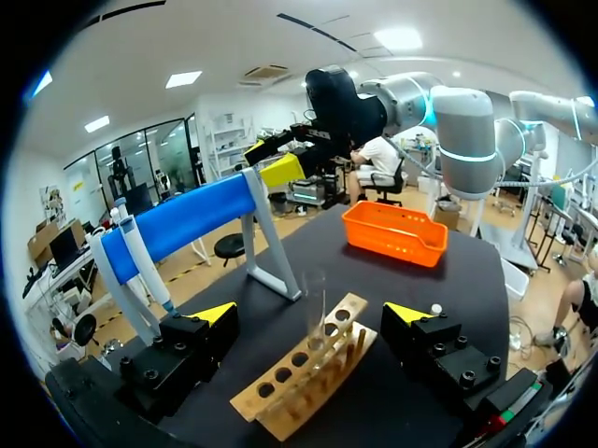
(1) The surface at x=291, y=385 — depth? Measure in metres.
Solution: 0.179
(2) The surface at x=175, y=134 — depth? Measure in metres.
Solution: 4.114
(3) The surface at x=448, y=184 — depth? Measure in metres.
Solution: 0.253
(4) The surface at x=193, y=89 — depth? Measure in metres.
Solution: 2.845
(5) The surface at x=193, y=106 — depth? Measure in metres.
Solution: 3.567
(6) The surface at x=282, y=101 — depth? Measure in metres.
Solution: 4.936
